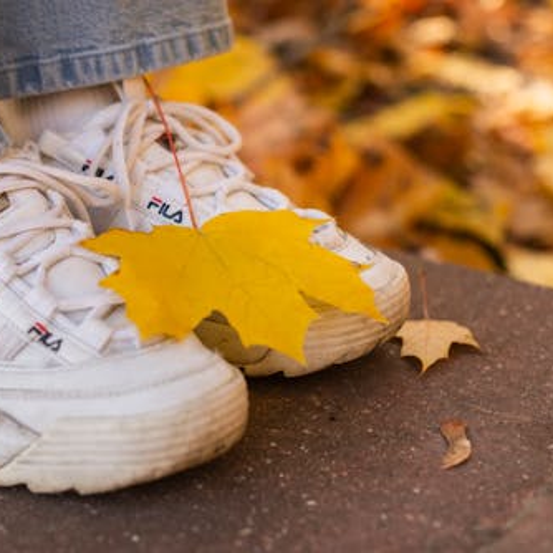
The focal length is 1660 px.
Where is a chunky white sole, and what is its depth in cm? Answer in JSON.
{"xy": [20, 446], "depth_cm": 82.8}
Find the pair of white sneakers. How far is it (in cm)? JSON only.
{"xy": [48, 317], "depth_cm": 84.6}
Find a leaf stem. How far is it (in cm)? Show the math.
Pixel: (173, 151)
Endpoints: (146, 76), (197, 229)
Apparent size = sqrt((197 - 146)**2 + (229 - 76)**2) = 161 px
True size ~ 9.1 cm
Distance = focal length * true size / apparent size = 1660 * 9.1 / 161 = 93.8 cm
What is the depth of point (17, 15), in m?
0.97
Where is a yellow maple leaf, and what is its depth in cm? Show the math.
Pixel: (232, 277)
Endpoints: (83, 244), (371, 290)
Apparent size = sqrt((371 - 83)**2 + (290 - 244)**2) = 292 px
True size ~ 15.4 cm
Distance = focal length * true size / apparent size = 1660 * 15.4 / 292 = 87.5 cm
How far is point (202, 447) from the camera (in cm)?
81.7
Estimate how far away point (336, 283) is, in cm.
88.1
